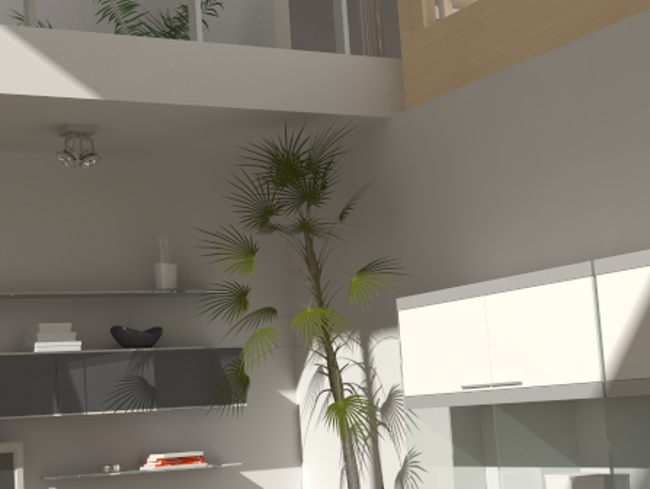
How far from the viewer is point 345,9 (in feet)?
20.9

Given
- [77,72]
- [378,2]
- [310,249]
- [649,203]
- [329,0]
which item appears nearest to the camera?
[649,203]

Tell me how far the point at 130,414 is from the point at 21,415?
74 cm

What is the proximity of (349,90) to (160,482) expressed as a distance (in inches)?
87.8

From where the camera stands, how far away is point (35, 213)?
6.49 m

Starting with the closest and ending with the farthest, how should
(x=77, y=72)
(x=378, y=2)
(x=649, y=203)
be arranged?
1. (x=649, y=203)
2. (x=77, y=72)
3. (x=378, y=2)

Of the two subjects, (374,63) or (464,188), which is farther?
(374,63)

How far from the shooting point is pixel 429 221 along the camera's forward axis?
607 cm

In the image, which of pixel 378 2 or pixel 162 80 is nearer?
pixel 162 80

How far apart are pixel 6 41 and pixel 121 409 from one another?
1914 millimetres

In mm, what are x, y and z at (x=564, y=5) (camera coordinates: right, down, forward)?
(988, -990, 5440)

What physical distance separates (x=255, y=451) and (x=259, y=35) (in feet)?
8.03

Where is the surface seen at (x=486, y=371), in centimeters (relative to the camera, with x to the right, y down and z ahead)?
(62, 49, 506)

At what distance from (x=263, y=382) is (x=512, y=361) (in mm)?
2364

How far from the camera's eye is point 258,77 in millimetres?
6004

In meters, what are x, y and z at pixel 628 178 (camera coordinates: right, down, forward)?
(1.14, -0.25, 4.98)

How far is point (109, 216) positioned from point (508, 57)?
2.25 m

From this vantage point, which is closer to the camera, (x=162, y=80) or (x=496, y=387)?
(x=496, y=387)

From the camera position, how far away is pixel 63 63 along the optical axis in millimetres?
5511

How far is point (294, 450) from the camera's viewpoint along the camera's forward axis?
23.2ft

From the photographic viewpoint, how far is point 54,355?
612 centimetres

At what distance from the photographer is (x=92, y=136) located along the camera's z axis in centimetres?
626

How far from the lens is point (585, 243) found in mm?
5177
